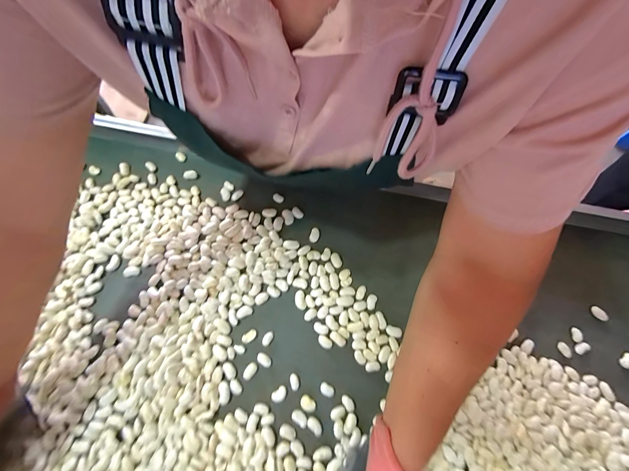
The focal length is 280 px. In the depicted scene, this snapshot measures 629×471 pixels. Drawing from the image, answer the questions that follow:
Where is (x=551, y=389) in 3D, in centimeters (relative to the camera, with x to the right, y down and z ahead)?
(30.7, 19.9, 36.8)

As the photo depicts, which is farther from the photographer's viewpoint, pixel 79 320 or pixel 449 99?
pixel 79 320

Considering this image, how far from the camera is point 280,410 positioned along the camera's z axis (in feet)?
1.177

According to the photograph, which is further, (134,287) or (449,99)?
(134,287)

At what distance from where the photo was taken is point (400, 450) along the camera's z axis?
0.842 ft

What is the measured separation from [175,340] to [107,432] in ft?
0.426

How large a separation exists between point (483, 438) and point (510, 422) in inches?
1.61

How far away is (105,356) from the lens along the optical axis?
14.90 inches

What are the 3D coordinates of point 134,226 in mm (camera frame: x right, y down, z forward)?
(-272, -13, 429)

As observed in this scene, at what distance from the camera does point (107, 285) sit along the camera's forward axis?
0.411 meters

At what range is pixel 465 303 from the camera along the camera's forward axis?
24.9 centimetres

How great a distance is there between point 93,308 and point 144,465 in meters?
0.212

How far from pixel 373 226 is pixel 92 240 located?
1.383 ft

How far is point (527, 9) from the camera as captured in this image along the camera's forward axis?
13.3 centimetres

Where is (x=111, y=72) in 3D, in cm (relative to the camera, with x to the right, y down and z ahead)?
(-14.3, -11.5, 20.0)

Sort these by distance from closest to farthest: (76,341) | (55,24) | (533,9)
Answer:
(533,9), (55,24), (76,341)

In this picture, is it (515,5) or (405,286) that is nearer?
(515,5)

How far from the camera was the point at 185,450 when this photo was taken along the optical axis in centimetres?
34.1

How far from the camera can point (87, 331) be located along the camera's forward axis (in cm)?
38.9

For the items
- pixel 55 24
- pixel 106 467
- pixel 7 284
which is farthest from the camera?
pixel 106 467

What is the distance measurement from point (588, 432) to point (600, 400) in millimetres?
49

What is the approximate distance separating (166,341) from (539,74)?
1.443 feet

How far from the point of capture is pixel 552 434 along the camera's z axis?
13.69 inches
